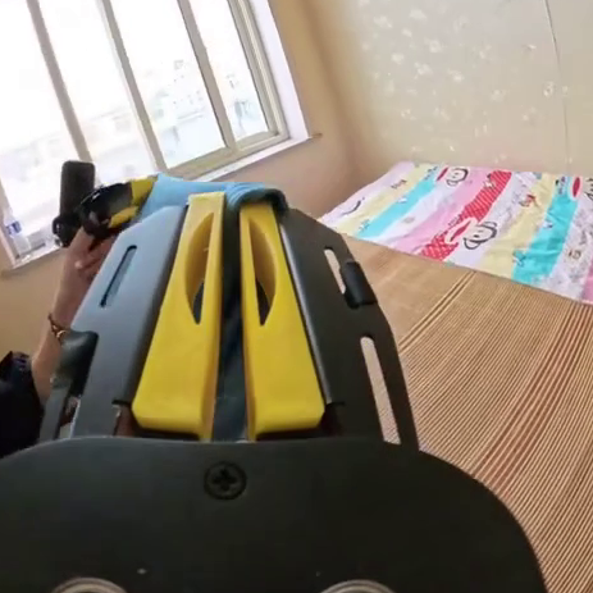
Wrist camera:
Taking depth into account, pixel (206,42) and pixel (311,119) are 30.7 in apart.
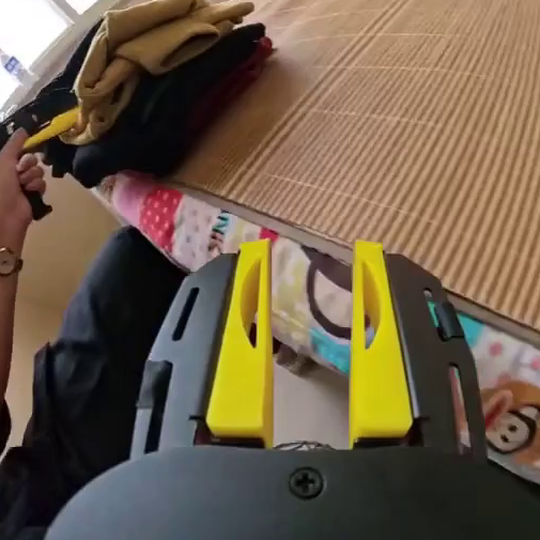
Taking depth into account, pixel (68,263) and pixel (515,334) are 66.5 in apart.
